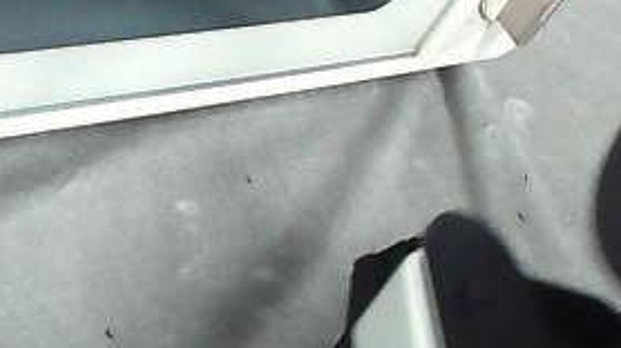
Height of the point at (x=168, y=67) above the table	4.9 cm.
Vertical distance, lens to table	33.9 cm.
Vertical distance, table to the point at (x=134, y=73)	4.8 cm.
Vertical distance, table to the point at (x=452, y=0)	6.7 cm.
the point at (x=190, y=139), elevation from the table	0.0 cm.
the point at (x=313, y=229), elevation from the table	0.0 cm.
